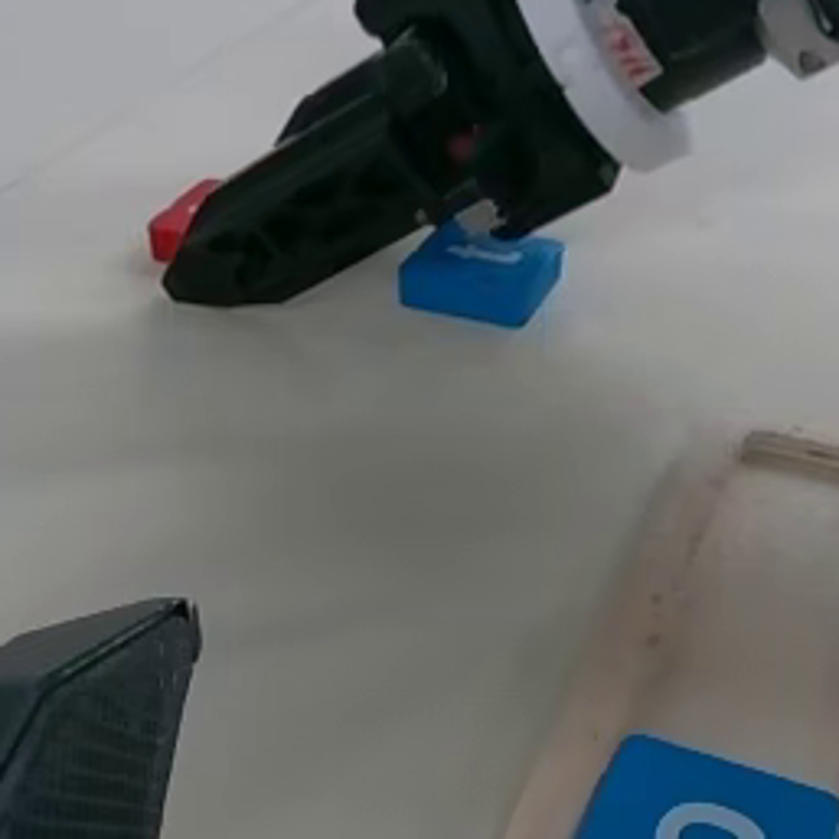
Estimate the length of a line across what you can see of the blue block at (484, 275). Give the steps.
Physical size ≈ 3.2 cm
Endpoints: (406, 258), (553, 290)
Size in the image = sqrt((553 - 406)^2 + (290 - 258)^2) = 150 px
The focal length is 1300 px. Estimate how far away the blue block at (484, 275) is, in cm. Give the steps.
Depth = focal length * physical size / size in the image = 1300 * 3.2 / 150 = 27.7 cm
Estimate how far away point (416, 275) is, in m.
0.274
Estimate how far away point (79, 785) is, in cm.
7.5
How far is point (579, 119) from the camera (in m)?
0.242
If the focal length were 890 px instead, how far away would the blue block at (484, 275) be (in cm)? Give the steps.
Depth = focal length * physical size / size in the image = 890 * 3.2 / 150 = 19.0 cm
